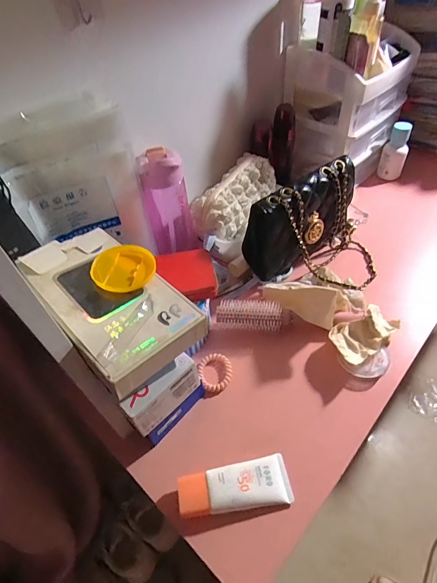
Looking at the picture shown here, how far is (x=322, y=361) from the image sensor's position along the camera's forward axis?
495mm

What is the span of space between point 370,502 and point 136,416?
2.944 feet

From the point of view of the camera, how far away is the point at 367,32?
55.3cm

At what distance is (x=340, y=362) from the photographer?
48.3 centimetres

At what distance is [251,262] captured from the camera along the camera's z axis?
60.3cm

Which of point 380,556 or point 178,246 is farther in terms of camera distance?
point 380,556

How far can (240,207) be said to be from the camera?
0.62m

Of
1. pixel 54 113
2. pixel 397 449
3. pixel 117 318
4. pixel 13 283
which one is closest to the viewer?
pixel 13 283

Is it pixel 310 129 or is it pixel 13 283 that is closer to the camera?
pixel 13 283

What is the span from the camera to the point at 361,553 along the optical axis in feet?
2.98

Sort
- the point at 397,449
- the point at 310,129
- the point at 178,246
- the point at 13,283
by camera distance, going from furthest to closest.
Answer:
the point at 397,449 → the point at 310,129 → the point at 178,246 → the point at 13,283

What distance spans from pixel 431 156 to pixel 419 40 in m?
0.23

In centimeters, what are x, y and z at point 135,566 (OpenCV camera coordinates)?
(-19.2, 63.6, 80.4)

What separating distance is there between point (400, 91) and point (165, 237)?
538mm

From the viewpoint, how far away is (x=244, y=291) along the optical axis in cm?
60.2

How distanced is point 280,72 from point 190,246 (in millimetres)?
370

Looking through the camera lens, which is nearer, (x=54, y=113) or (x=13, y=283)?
(x=13, y=283)

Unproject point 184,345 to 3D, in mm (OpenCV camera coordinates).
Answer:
(-32, 51, 332)

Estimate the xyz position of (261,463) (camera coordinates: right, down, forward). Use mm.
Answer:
(50, 204, 412)

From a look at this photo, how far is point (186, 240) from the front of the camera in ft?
1.97

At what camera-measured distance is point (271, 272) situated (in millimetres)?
592

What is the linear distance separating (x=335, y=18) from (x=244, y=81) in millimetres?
168

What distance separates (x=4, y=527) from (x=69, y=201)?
0.46 metres
